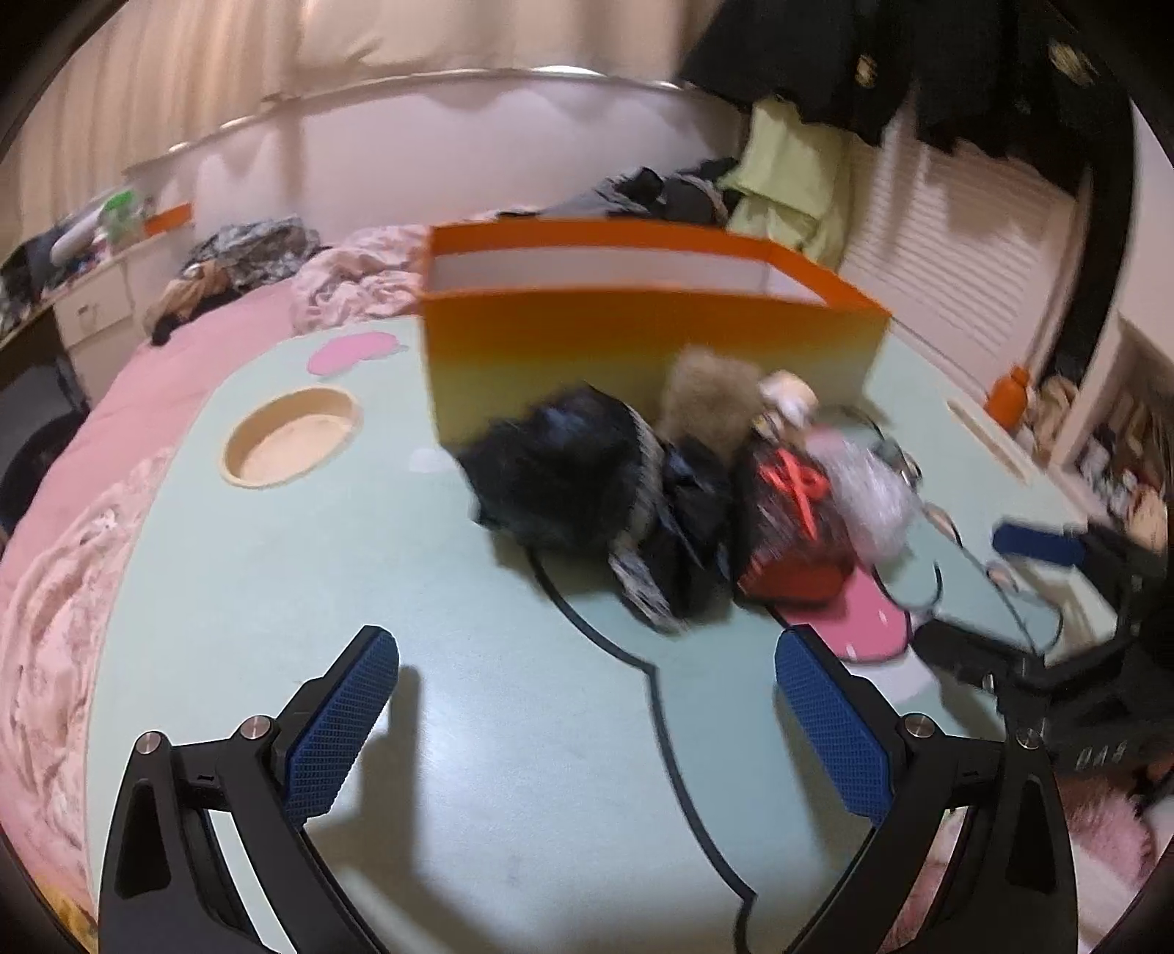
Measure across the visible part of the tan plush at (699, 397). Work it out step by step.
True size ≈ 3.2 cm
Edges: (666, 384), (753, 420)
Apparent size = √((753 - 666)² + (420 - 384)²) = 94 px
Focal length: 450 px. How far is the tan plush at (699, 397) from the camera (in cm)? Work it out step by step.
Distance = focal length · true size / apparent size = 450 · 3.2 / 94 = 15.3 cm
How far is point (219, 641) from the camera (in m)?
0.10
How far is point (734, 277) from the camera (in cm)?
27.5
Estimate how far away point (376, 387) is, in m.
0.21
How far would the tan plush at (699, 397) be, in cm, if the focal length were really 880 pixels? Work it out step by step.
Distance = focal length · true size / apparent size = 880 · 3.2 / 94 = 30.0 cm
